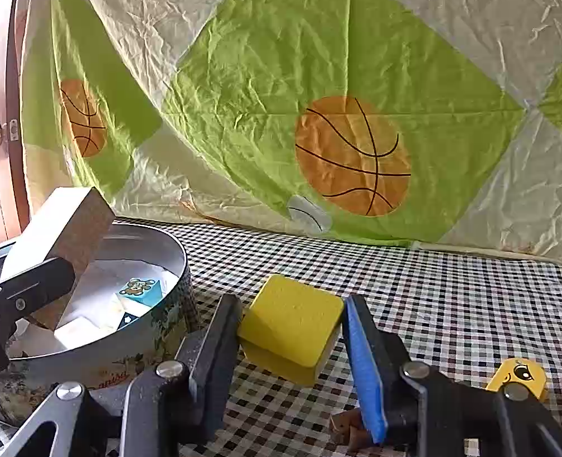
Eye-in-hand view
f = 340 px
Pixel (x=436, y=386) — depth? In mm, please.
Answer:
65 millimeters.
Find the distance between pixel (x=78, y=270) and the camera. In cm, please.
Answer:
Pixel (x=78, y=270) sits about 15.2 centimeters away.
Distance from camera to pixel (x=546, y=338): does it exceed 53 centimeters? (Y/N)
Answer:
N
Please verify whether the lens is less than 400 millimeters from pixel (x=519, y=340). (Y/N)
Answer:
Y
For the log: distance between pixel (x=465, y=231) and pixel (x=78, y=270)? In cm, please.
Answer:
roughly 43.5 centimeters
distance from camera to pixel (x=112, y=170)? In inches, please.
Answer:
Looks like 22.8 inches.
